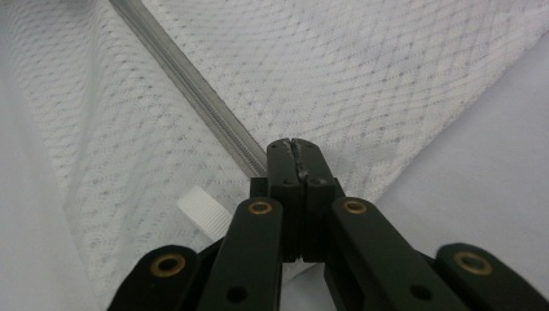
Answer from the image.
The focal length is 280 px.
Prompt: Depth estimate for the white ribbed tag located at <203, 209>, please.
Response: roughly 9.5 centimeters

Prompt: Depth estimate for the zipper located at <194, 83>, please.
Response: roughly 14.1 centimeters

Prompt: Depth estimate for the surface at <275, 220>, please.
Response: roughly 6.4 centimeters

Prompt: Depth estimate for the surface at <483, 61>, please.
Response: roughly 12.6 centimeters

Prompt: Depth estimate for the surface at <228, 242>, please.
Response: roughly 5.8 centimeters

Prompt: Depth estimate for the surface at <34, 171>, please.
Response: roughly 13.9 centimeters

